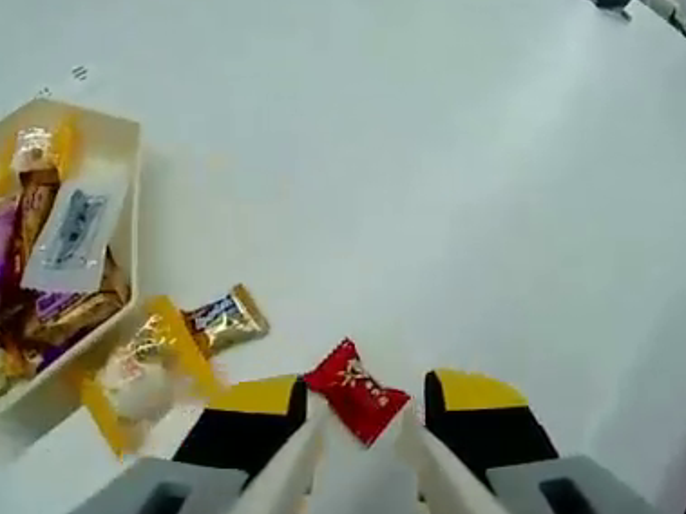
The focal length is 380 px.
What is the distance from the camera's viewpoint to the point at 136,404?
0.14 m

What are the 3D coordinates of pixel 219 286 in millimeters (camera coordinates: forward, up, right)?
(191, -16, -64)

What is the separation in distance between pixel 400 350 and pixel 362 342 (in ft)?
0.06

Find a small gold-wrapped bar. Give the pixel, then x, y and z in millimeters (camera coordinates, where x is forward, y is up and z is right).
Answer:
(228,315), at (178, -29, -55)

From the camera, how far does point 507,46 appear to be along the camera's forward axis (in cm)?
36.5

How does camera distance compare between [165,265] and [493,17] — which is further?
[493,17]

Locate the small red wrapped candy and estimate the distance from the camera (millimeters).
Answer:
(355, 391), 166 millimeters

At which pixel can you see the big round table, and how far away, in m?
(409,136), 0.261 m

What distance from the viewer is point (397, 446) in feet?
0.54

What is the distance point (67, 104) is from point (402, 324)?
0.26m

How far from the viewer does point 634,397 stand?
0.602ft

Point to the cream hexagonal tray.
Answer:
(120,145)

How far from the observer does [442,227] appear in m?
0.23

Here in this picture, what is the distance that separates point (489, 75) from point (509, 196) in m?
0.16

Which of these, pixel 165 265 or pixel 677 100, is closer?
pixel 165 265

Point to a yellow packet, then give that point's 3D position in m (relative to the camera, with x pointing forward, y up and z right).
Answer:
(147, 362), at (0.152, -0.050, -0.088)

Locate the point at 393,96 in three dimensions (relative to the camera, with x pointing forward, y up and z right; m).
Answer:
(0.282, 0.126, 0.040)

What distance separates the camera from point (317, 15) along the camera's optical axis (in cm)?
33.5

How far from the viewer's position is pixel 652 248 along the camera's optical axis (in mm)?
246

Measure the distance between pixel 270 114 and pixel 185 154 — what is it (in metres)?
0.07

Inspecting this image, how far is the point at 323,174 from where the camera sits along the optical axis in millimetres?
234

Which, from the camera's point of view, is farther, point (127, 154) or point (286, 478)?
point (127, 154)
